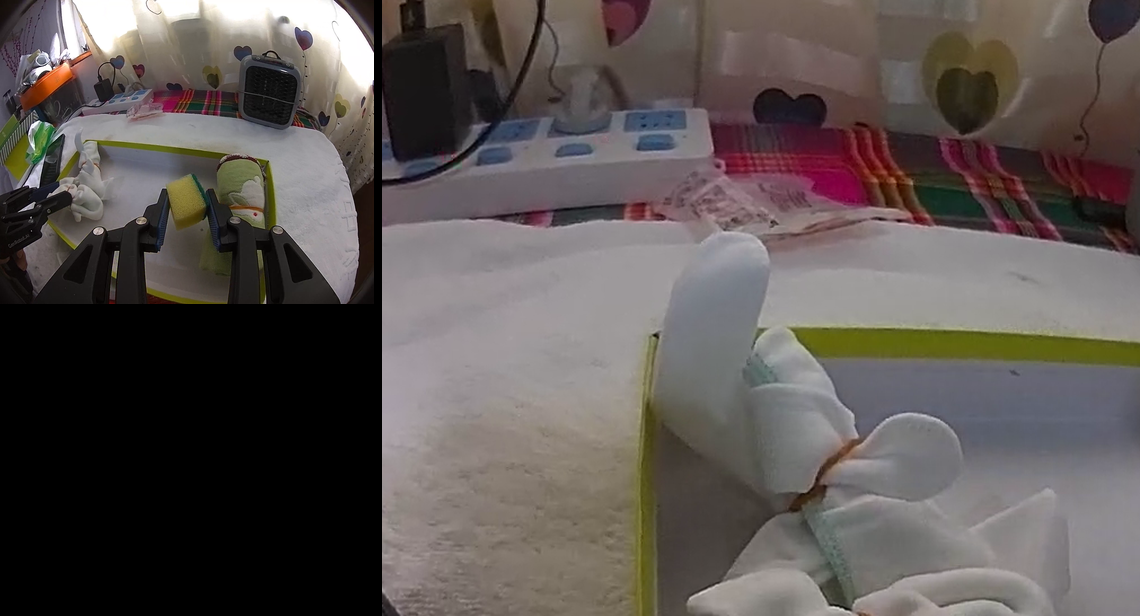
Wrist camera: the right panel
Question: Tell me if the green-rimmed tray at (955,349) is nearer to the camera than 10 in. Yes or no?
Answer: Yes.

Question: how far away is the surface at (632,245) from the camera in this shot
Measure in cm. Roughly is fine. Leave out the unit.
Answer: 29

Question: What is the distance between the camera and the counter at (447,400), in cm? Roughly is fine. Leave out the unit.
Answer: 21

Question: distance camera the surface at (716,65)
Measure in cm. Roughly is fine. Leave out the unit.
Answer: 41

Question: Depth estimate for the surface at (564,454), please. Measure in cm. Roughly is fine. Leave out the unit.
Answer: 19

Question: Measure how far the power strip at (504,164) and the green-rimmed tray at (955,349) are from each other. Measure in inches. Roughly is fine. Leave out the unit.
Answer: 10

